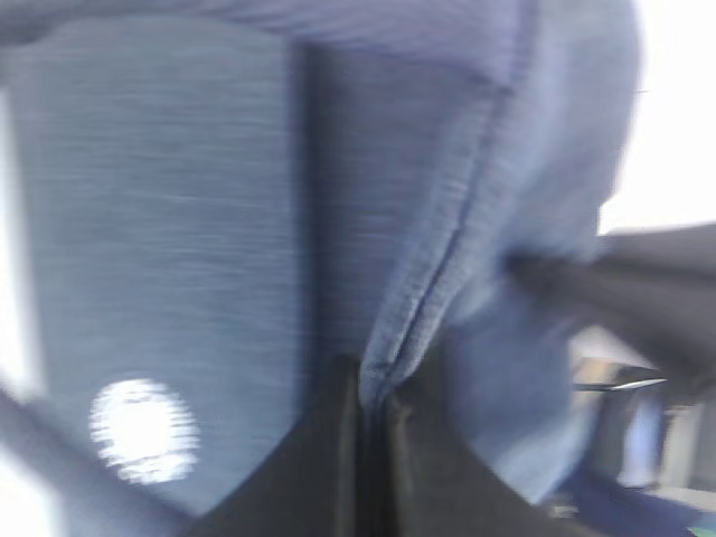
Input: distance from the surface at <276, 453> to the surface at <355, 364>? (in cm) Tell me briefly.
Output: About 3.3 cm.
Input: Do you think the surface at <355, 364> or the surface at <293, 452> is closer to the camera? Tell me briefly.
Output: I'd say the surface at <293, 452>.
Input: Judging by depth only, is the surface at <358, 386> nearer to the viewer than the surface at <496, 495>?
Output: nope
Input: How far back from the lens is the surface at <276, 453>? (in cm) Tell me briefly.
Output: The surface at <276, 453> sits about 8.0 cm away.
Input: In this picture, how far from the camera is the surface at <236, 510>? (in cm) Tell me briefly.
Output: About 6.5 cm from the camera.
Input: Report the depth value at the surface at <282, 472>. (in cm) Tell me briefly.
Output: Roughly 7.5 cm from the viewpoint.
